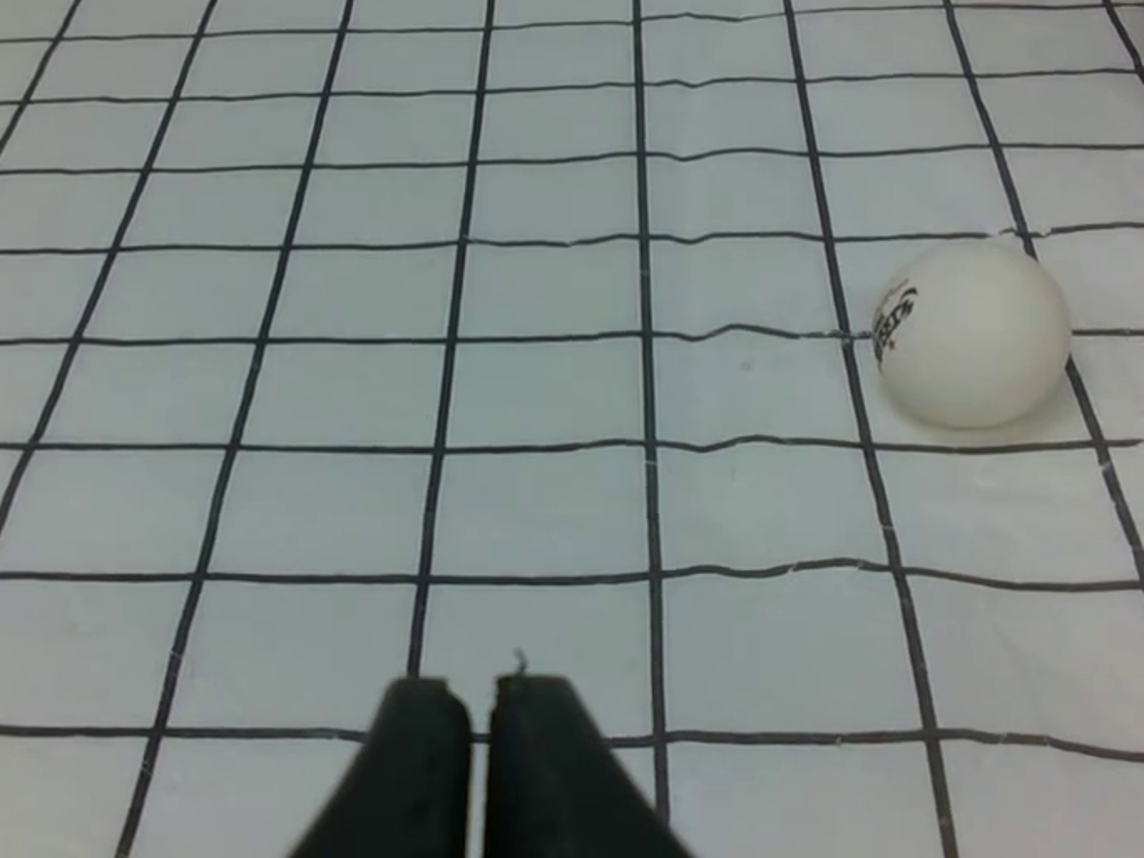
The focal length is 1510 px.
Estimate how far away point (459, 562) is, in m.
0.31
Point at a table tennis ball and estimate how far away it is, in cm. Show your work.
Location: (969, 328)
Opposite edges: (873, 334), (1069, 334)
Apparent span = 1069 - 873 = 196 px
Physical span ≈ 3.9 cm
Distance = focal length * physical span / apparent span = 1510 * 3.9 / 196 = 30.0 cm
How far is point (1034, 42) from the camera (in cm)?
44.4
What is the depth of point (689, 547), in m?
0.31
